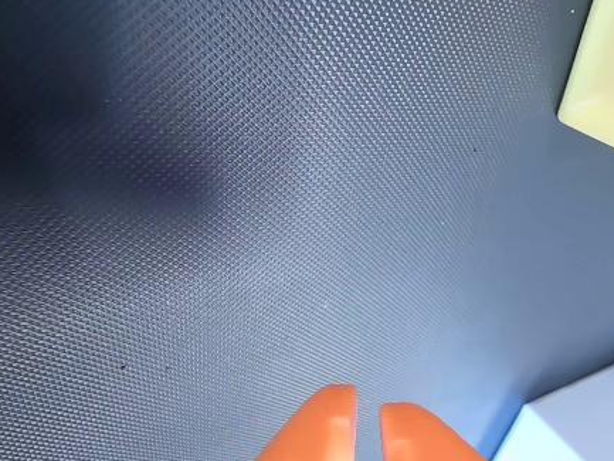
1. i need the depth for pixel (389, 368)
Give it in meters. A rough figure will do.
0.25m.
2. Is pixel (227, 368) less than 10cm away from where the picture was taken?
No.
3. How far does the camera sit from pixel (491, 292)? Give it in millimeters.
251mm.
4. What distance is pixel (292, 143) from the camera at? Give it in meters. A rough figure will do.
0.16m.
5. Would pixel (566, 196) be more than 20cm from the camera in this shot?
Yes.
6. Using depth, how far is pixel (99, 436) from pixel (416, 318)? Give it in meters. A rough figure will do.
0.14m.
